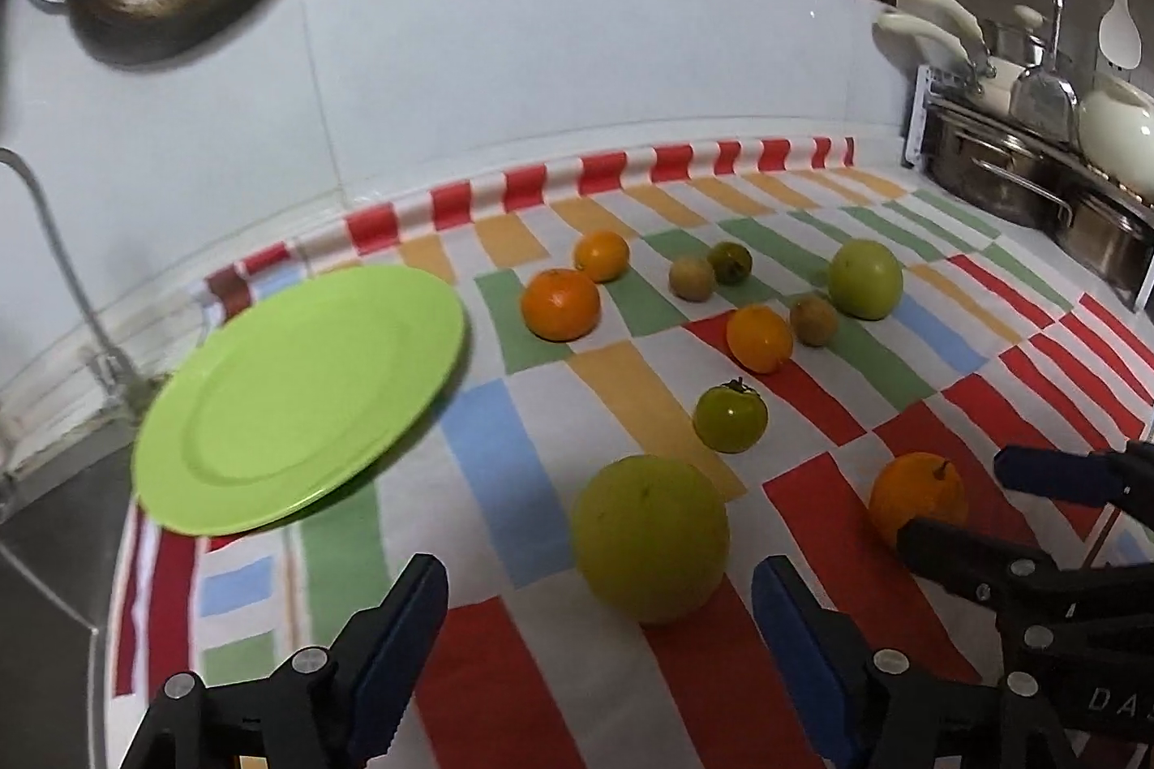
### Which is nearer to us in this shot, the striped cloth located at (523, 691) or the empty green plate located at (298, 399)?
striped cloth

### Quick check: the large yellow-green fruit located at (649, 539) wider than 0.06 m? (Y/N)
N

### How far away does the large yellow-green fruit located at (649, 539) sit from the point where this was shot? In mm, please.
131

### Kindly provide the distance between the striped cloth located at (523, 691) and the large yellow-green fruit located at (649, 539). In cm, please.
6.6

